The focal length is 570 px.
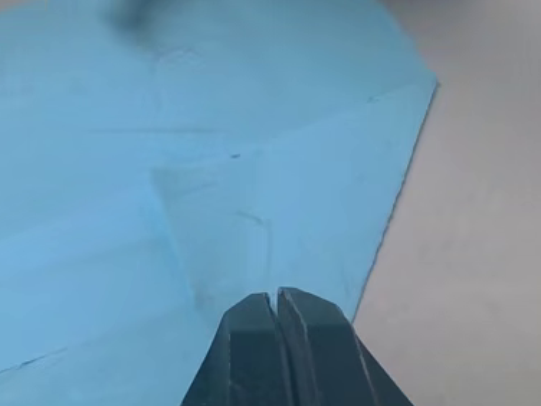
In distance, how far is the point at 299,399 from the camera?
0.064 meters

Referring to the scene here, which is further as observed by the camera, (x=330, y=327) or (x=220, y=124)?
(x=220, y=124)

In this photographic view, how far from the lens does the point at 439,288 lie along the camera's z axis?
0.354 feet

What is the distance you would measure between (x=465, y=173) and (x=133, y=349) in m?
0.077

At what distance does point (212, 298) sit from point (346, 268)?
27mm

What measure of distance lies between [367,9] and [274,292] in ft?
0.281

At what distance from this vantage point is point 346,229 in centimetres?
11.5

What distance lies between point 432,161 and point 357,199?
19mm

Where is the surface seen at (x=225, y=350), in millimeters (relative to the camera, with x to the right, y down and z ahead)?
(-6, 20, 73)

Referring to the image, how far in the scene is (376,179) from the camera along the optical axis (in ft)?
0.398

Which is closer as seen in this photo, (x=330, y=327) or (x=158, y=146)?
(x=330, y=327)

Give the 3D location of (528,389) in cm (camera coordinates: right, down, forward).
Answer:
(4.5, 3.2, 9.8)

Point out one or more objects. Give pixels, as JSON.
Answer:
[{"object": "sheet", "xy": [29, 269]}]

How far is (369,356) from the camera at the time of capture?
0.073m

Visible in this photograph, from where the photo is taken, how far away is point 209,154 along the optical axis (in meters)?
0.126

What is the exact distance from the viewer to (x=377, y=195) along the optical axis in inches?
4.69

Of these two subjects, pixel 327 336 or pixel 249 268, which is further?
pixel 249 268

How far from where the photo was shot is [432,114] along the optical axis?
0.132 meters
